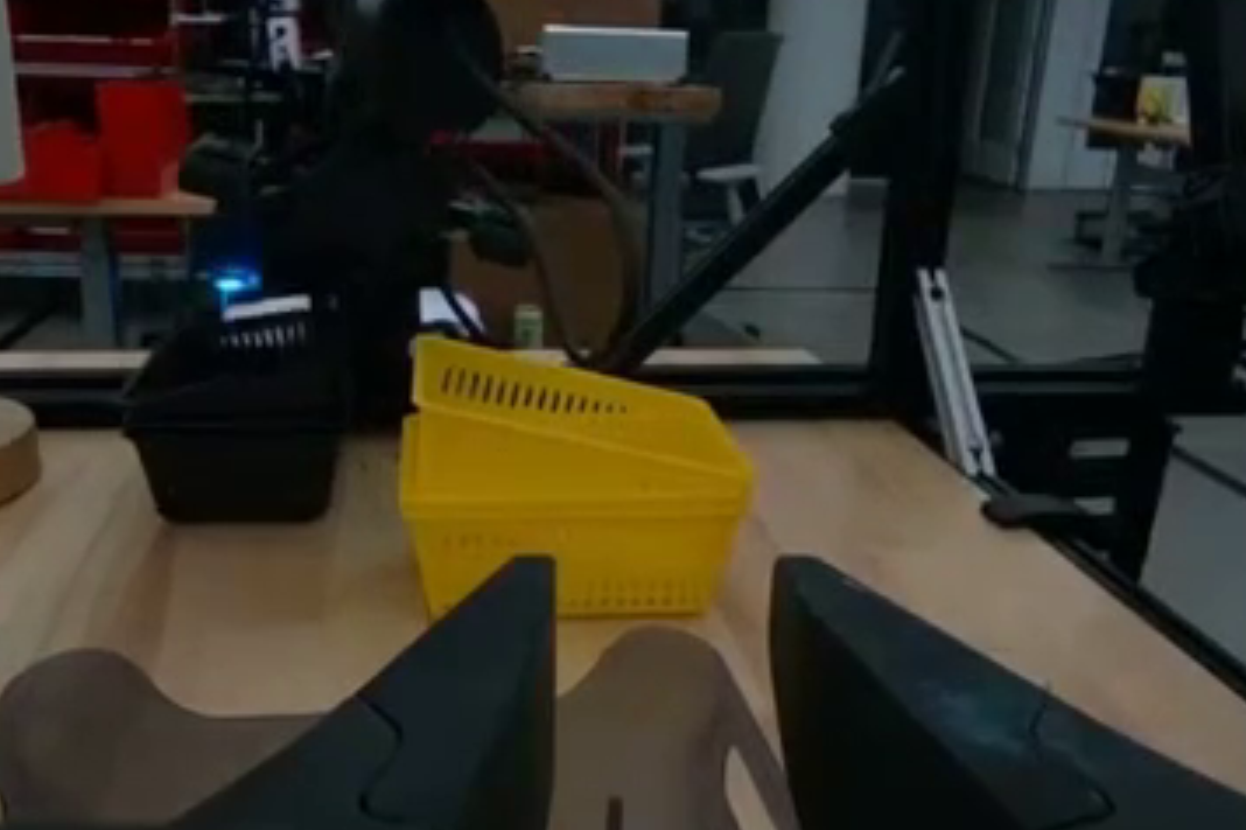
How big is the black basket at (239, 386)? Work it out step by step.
True span: about 11.1 cm
Edge pixels: (127, 418), (344, 418)
Span in pixels = 344 - 127 = 217 px
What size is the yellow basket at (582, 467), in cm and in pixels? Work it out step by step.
True span: about 15.2 cm
Edge pixels: (404, 476), (750, 476)
Span in pixels = 750 - 404 = 346 px
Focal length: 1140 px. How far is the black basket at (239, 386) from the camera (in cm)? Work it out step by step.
Depth = focal length * true span / span in pixels = 1140 * 11.1 / 217 = 58.3 cm
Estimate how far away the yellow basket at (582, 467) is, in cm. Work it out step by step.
Depth = focal length * true span / span in pixels = 1140 * 15.2 / 346 = 50.1 cm
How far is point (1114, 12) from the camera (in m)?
4.668
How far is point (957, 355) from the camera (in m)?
0.772
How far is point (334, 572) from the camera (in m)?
0.567
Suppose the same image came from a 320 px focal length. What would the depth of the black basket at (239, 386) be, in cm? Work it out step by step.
Depth = focal length * true span / span in pixels = 320 * 11.1 / 217 = 16.4 cm
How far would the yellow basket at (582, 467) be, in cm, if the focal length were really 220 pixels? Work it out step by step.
Depth = focal length * true span / span in pixels = 220 * 15.2 / 346 = 9.7 cm
